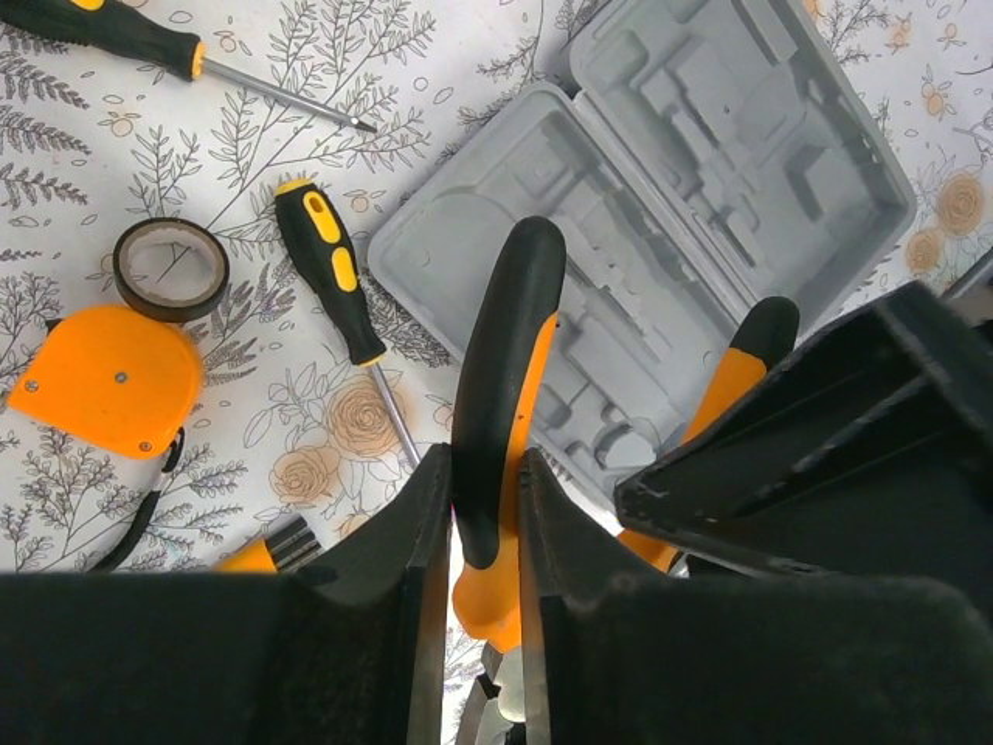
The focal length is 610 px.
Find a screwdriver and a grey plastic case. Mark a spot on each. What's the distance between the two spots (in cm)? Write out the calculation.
Screwdriver: at (112, 27), depth ≈ 22.5 cm
Grey plastic case: at (716, 174), depth ≈ 31.3 cm
Offset in the image plane ≈ 26.0 cm
Depth offset = 31.3 − 22.5 = 8.8 cm
Distance = √(offset in the image plane² + depth offset²) = √(26.0² + 8.8²) = 27.4 cm
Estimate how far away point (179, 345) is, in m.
0.24
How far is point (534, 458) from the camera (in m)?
0.13
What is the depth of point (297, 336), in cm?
27.7
